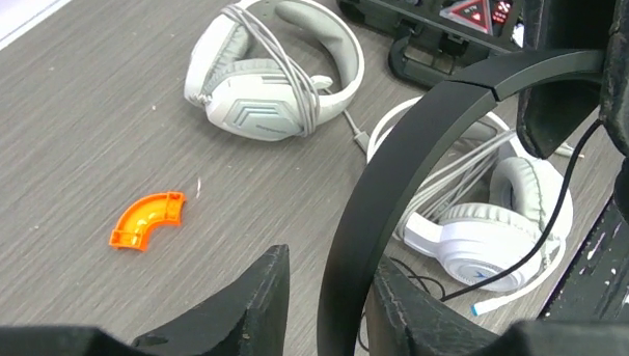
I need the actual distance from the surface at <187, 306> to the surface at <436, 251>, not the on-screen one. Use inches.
10.2 in
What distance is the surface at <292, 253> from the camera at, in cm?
48.1 cm
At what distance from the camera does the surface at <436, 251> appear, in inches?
17.2 in
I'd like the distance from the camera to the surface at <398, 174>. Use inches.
4.5 in
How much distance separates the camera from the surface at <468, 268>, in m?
0.416 m
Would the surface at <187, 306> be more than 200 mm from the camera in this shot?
yep
